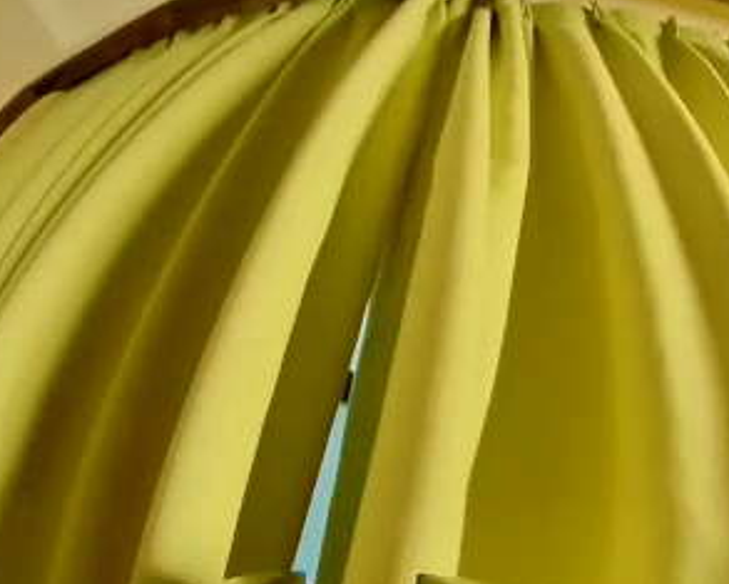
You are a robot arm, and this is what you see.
Of the surface at (x=65, y=83) and the surface at (x=110, y=314), the more distant from the viewpoint is the surface at (x=65, y=83).
The estimated distance from the surface at (x=312, y=50) to the surface at (x=665, y=160) is 56 cm.
A straight line from the surface at (x=110, y=314) to the surface at (x=65, y=83) would be 104 cm long.
Seen from the camera, the surface at (x=312, y=50) lies further off than the surface at (x=665, y=160) by about 27 cm.
The distance between the camera and the surface at (x=70, y=324) comes out to 32 cm.
